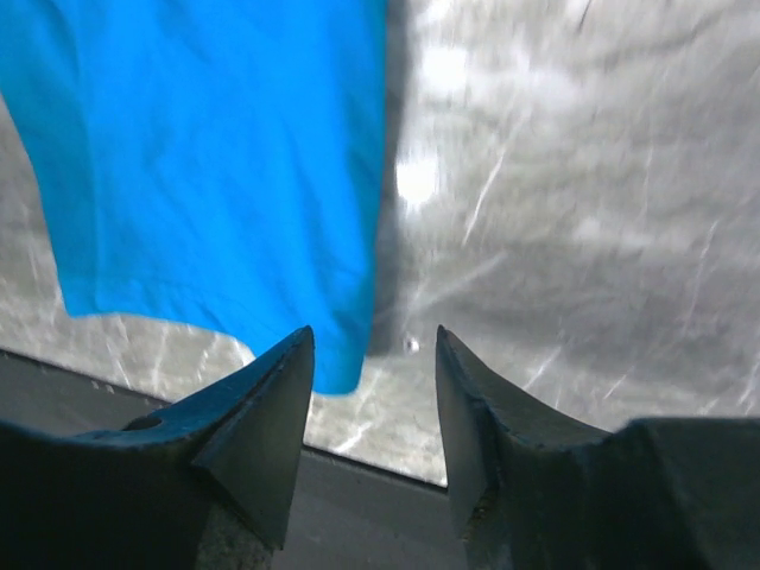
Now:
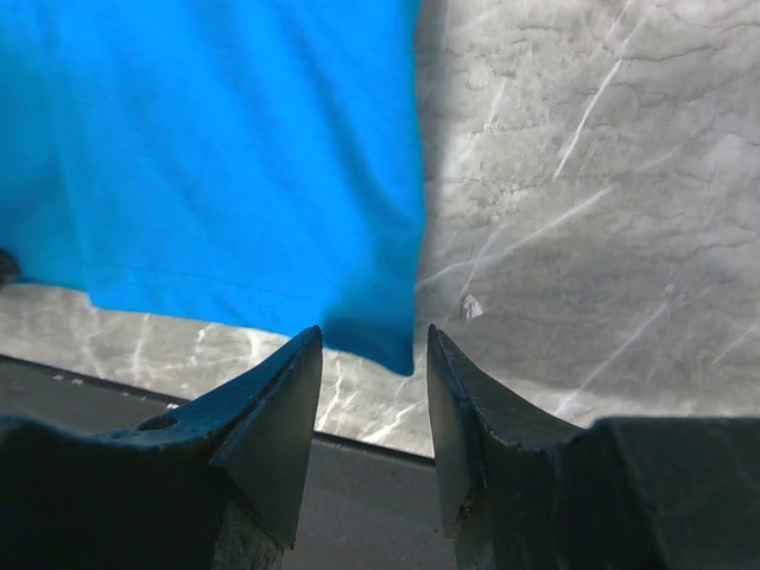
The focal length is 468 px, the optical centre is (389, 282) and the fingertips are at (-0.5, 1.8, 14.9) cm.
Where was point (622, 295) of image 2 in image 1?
[525, 338]
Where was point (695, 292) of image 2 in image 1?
[581, 338]
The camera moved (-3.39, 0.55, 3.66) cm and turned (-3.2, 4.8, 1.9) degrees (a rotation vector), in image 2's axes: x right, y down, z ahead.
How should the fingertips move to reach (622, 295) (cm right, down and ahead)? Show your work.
In image 1: (525, 338)
Lens distortion: small
Without the rotation = (525, 338) rotated by (3.2, -4.8, -1.9) degrees = (484, 307)
Disparity in x = 484 − 622 = -138 px
Pixels from centre = 484 − 389 = 95 px
Depth = (focal length × move right − pixels from centre × move ahead) / disparity = (468 × (-3.39) − 95 × 3.66) / (-138) = (-1586.52 − 347.7) / (-138) = -1934.22 / (-138) = 14.0 cm
Right of the camera = (x − centre x) × depth / focal length = (622 − 389) × 14.0 / 468 = 7.0 cm
Down from the camera = (y − centre y) × depth / focal length = (295 − 282) × 14.0 / 468 = 0.4 cm
From the fingertips = (right, down, depth) − fingertips = (7.0, 0.4, 14.0) − (-0.5, 1.8, 14.9) = (7.5, -1.4, -0.9) cm
If I closed now, would that point be between the fingertips? no
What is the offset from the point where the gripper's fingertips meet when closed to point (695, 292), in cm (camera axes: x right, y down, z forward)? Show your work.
In image 1: (581, 338)
Lens distortion: small
Without the rotation = (581, 338) rotated by (3.2, -4.8, -1.9) degrees = (537, 305)
Disparity in x = 537 − 695 = -158 px
Pixels from centre = 537 − 389 = 148 px
Depth = (focal length × move right − pixels from centre × move ahead) / disparity = (468 × (-3.39) − 148 × 3.66) / (-158) = (-1586.52 − 541.68) / (-158) = -2128.2 / (-158) = 13.5 cm
Right of the camera = (x − centre x) × depth / focal length = (695 − 389) × 13.5 / 468 = 8.8 cm
Down from the camera = (y − centre y) × depth / focal length = (292 − 282) × 13.5 / 468 = 0.3 cm
From the fingertips = (right, down, depth) − fingertips = (8.8, 0.3, 13.5) − (-0.5, 1.8, 14.9) = (9.3, -1.5, -1.4) cm
If I closed now, would that point be between the fingertips? no
